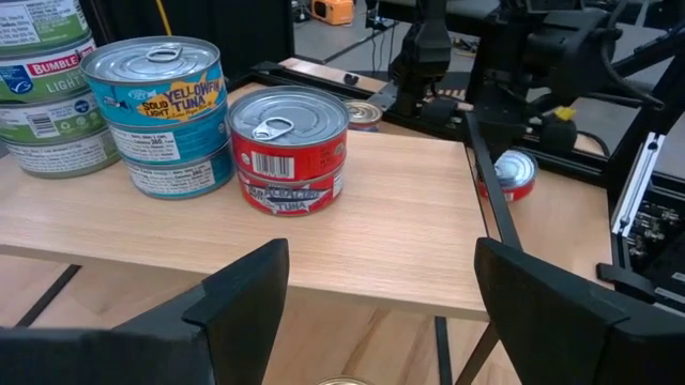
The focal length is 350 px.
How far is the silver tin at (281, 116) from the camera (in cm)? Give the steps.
True size ≈ 8.4 cm
Edges: (229, 116), (348, 116)
Apparent size = 348 - 229 = 119 px
Distance from the camera = focal length * true size / apparent size = 350 * 8.4 / 119 = 24.7 cm
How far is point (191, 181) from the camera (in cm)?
25.7
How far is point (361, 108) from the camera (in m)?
0.639
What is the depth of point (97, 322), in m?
0.339
